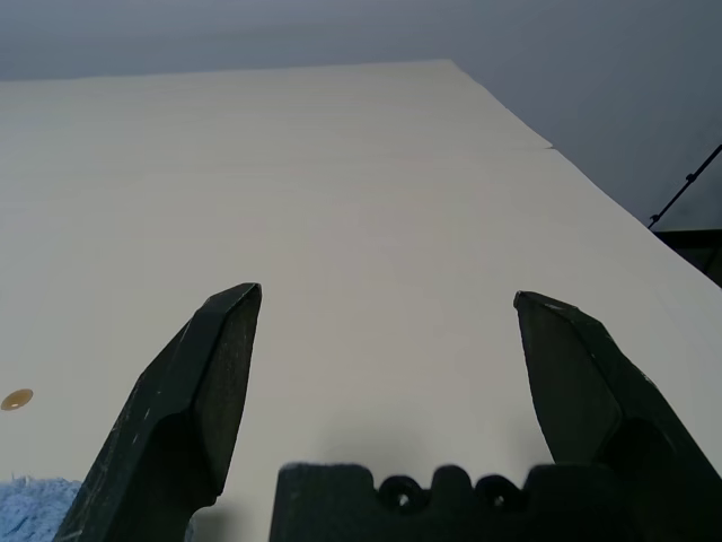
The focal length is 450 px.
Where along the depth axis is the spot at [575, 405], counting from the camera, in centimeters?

9.0 centimeters or so.

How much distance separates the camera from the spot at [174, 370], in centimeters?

It's roughly 7.9 centimeters from the lens.

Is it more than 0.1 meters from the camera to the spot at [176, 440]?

Nope.

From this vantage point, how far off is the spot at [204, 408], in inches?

Close to 3.1 inches.

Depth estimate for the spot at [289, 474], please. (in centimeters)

That's 6.1 centimeters.

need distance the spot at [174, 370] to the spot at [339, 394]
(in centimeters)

13.5 centimeters

